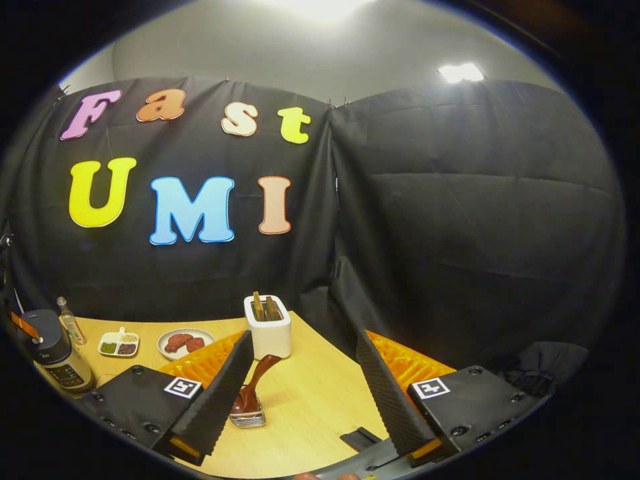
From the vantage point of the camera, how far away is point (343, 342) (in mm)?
1003

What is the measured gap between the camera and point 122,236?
59.4cm

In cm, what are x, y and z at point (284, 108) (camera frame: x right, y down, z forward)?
(-19.2, -87.6, 102.1)

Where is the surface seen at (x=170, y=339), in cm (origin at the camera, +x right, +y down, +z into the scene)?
(-49.8, 37.8, 51.6)

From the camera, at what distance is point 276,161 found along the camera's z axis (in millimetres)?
1016

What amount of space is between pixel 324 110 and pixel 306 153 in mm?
455

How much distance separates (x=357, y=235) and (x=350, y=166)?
1.440 ft

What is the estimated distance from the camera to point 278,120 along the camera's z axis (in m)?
1.005

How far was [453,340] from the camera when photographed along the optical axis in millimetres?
655

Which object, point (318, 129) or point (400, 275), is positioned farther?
point (318, 129)

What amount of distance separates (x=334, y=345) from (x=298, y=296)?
365 millimetres

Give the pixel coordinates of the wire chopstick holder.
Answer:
[247,417]

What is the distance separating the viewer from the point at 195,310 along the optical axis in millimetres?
781

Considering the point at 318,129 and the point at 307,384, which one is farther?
the point at 318,129

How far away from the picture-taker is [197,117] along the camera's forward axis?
0.736 m

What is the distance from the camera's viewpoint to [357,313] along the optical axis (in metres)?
0.979

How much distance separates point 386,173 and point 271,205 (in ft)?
1.902

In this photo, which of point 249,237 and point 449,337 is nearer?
point 449,337
